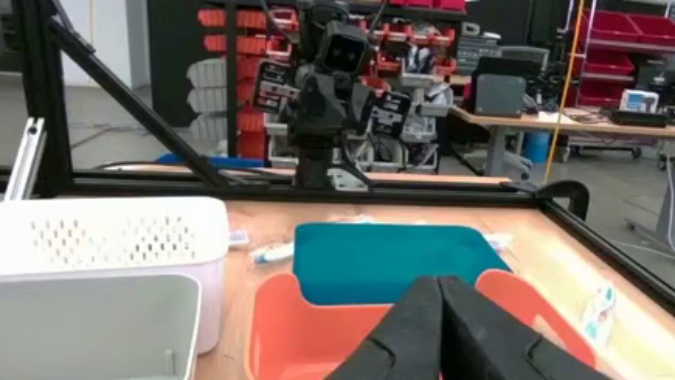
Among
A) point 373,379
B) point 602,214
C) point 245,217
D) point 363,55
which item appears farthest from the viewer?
point 602,214

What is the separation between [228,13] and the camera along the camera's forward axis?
2.62 m

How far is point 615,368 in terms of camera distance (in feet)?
1.25

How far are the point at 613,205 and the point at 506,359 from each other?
416.9cm

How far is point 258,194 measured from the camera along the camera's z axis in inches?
29.85

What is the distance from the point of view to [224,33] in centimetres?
268.6

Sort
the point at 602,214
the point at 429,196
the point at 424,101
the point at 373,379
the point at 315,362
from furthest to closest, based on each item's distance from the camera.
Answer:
the point at 602,214 > the point at 424,101 > the point at 429,196 > the point at 315,362 > the point at 373,379

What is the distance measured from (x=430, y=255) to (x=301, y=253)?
0.429 ft

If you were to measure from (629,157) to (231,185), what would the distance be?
5.50 meters

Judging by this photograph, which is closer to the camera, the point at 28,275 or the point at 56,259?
the point at 28,275

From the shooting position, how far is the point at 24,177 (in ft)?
2.20

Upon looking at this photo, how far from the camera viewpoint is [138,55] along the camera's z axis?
16.970ft

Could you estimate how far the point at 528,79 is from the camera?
2570 mm

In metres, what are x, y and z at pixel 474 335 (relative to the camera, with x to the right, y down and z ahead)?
(0.021, 0.022, 0.073)

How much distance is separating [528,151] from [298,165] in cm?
397.4

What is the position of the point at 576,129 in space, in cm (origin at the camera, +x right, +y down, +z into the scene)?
(116.7, -29.6, 236.6)

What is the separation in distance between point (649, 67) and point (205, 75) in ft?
13.40

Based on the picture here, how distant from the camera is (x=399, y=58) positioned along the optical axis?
239.0 cm

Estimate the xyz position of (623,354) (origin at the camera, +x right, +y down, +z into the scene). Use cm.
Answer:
(24.9, 14.3, 41.0)

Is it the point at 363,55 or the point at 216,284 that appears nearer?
the point at 216,284

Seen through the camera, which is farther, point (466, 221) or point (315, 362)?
point (466, 221)

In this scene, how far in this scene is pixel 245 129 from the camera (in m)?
2.82

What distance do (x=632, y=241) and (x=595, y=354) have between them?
10.489 feet
